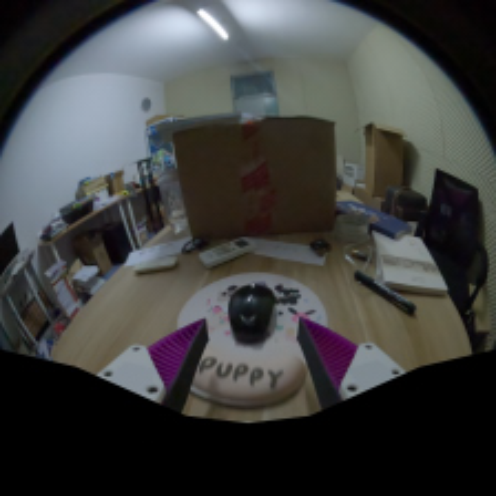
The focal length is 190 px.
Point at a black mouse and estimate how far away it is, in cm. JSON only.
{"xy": [251, 308], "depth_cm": 25.3}
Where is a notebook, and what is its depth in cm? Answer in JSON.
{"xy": [410, 269], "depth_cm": 29.1}
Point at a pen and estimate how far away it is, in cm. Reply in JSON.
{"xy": [381, 293], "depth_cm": 27.2}
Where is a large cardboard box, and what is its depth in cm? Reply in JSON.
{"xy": [255, 173], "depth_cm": 46.0}
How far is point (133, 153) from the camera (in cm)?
261.5
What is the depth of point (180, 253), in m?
0.507
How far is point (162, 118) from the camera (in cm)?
278.3
